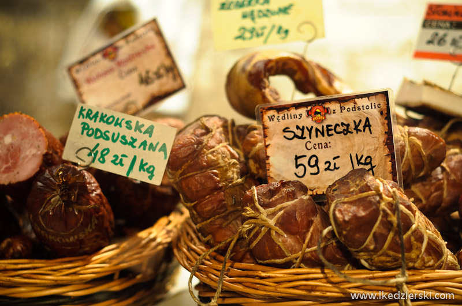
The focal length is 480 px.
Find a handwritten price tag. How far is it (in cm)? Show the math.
Pixel: (329, 139)
Edge pixels: (264, 146), (391, 132)
Span in pixels = sqrt((391 - 264)**2 + (146 - 132)**2) = 128 px
Real span ~ 10.7 cm
Depth = focal length * real span / span in pixels = 480 * 10.7 / 128 = 40.1 cm
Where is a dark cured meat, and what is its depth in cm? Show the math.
Pixel: (211, 180)
Edge pixels: (196, 120), (233, 259)
Span in pixels = sqrt((233 - 196)**2 + (259 - 120)**2) = 144 px
Real span ~ 12.4 cm
Depth = focal length * real span / span in pixels = 480 * 12.4 / 144 = 41.3 cm
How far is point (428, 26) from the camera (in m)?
0.54
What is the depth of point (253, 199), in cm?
37.1
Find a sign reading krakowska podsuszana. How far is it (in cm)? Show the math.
Pixel: (119, 143)
Edge pixels: (70, 131), (169, 155)
Span in pixels = sqrt((169 - 70)**2 + (155 - 131)**2) = 102 px
Real span ~ 9.3 cm
Depth = focal length * real span / span in pixels = 480 * 9.3 / 102 = 43.8 cm
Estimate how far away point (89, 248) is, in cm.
43.8
